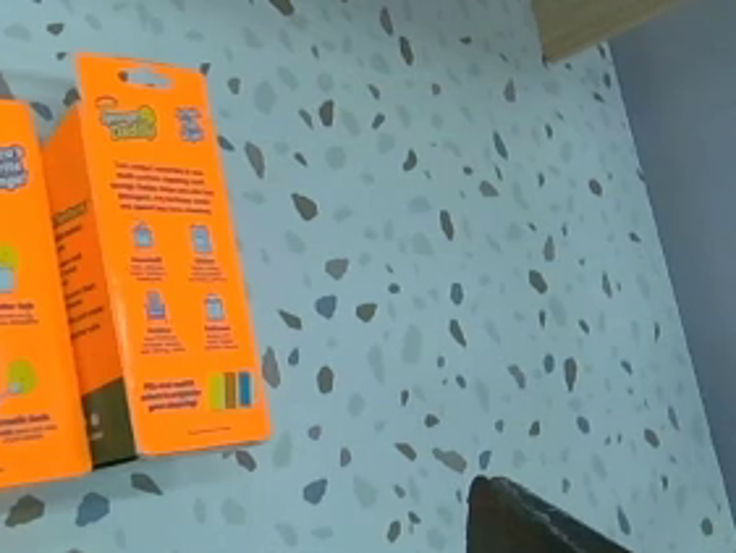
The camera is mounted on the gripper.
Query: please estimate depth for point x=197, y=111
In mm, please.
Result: ~435 mm
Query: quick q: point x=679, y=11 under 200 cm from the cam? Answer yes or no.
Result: yes
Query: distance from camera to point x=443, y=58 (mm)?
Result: ~719 mm
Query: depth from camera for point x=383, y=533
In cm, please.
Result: ~54.9 cm
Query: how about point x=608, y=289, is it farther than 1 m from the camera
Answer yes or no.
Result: no
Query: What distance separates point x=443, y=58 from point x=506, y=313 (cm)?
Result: ~17.9 cm
